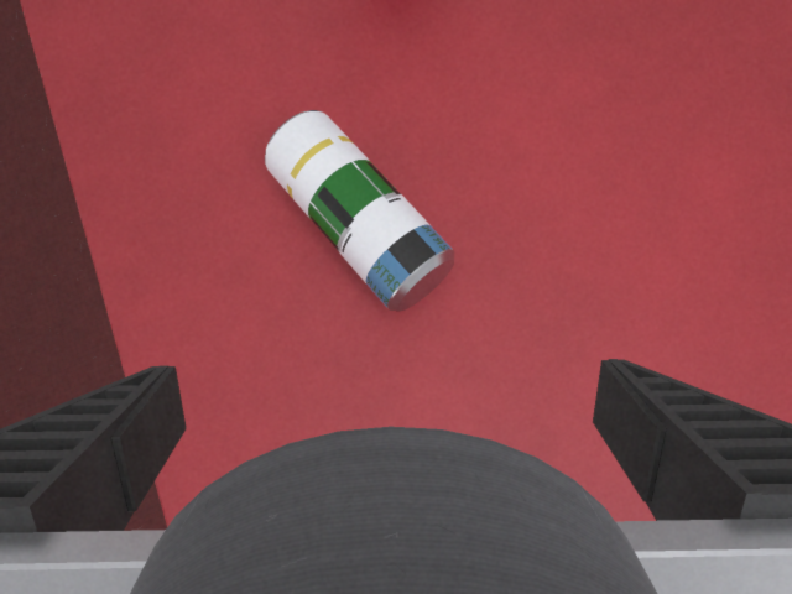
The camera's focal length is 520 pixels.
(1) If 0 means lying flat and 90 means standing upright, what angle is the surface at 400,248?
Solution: about 5 deg
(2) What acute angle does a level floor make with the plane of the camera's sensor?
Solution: about 17 deg
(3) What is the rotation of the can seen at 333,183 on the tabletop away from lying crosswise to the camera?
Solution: about 50 deg
